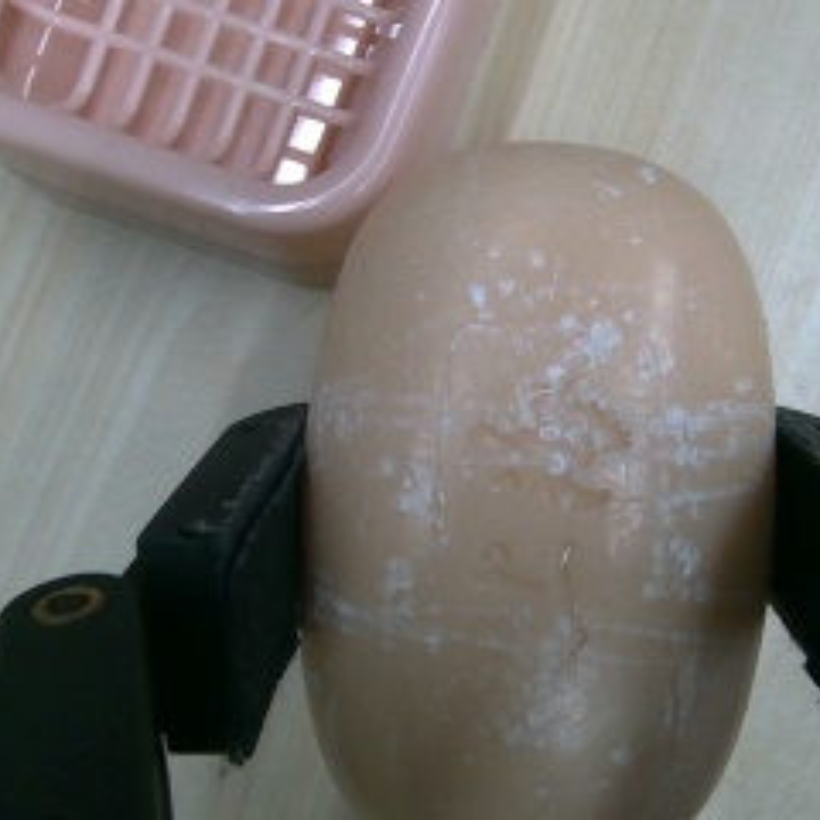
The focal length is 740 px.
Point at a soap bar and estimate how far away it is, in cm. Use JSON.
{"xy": [538, 490], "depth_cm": 7.3}
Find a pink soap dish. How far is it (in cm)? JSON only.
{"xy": [220, 117], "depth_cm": 13.1}
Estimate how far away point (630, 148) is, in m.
0.146
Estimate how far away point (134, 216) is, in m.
0.135
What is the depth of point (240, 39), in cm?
13.2
